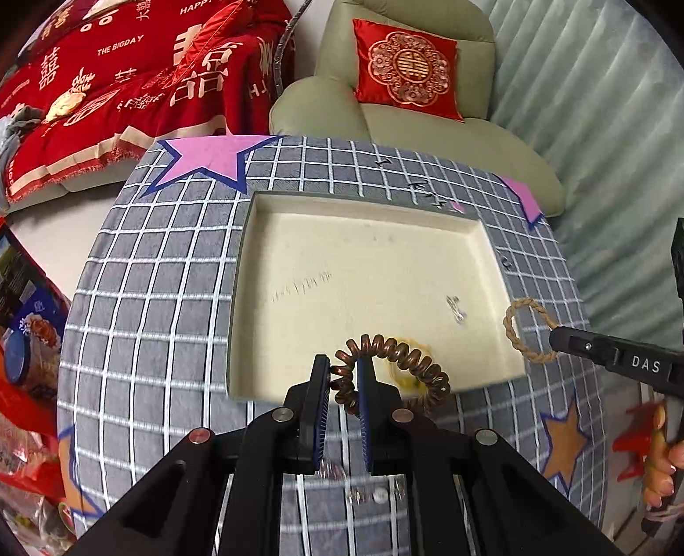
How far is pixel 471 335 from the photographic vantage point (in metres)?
0.275

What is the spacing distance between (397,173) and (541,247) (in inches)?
11.89

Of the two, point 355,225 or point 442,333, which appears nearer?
point 442,333

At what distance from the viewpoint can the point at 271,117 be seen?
0.554 m

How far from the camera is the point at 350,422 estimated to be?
0.692ft

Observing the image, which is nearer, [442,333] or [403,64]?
[442,333]

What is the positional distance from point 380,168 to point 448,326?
0.844 ft

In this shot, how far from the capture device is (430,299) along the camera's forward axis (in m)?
0.286

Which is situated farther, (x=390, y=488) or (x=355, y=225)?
(x=355, y=225)

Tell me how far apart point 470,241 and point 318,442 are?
354mm

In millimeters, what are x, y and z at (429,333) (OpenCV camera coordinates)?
(90, 56, 265)

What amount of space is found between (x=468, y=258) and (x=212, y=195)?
1.127 feet

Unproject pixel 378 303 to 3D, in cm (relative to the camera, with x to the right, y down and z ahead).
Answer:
(3.7, 2.6, 27.1)

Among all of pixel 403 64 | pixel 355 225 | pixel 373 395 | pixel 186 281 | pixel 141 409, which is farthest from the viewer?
pixel 403 64

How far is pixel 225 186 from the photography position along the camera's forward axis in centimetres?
31.9

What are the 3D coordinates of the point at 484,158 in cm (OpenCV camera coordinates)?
(44.4, -38.4, 71.2)

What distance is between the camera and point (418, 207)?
317 millimetres

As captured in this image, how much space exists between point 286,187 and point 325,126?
331 mm

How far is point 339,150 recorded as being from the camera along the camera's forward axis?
399mm

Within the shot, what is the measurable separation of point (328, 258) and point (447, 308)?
0.143 meters

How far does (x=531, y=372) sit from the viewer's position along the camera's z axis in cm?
26.7

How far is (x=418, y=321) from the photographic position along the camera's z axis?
0.884 ft

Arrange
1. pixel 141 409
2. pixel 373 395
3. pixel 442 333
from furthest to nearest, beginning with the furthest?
1. pixel 442 333
2. pixel 141 409
3. pixel 373 395
